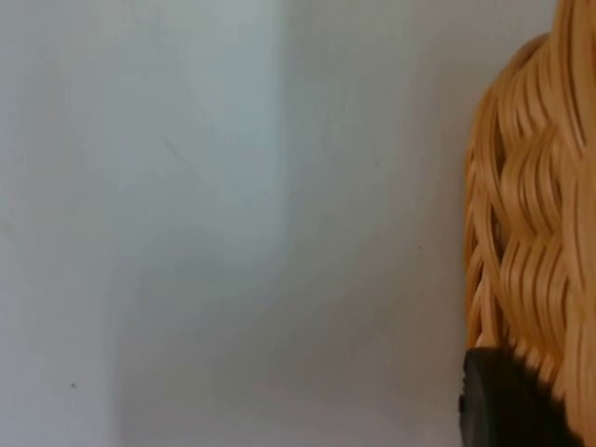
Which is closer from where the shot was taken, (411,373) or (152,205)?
(152,205)

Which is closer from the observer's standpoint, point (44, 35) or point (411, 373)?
point (44, 35)

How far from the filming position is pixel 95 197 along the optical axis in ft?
0.363

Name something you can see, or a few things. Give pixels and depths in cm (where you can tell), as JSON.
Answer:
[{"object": "basket", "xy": [531, 233]}, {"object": "grey partition wall", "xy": [186, 185], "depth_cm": 11.7}]

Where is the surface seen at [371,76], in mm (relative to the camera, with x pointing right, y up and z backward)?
(15, 35, -127)

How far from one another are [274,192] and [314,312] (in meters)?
0.028

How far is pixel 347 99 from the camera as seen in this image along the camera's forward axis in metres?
0.127

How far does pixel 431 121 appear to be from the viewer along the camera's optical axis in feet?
0.441

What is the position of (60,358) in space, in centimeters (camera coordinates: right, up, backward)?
(-4.6, -2.4, -11.0)

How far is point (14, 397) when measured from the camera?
0.351ft

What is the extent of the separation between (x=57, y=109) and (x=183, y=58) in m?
0.026

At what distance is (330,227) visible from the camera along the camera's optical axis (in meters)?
0.128

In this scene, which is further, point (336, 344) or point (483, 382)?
point (336, 344)

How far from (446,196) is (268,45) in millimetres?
55

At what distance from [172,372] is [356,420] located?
4.4cm

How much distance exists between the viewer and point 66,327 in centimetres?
11.0

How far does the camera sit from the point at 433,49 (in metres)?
0.131

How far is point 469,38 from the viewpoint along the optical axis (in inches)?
5.29
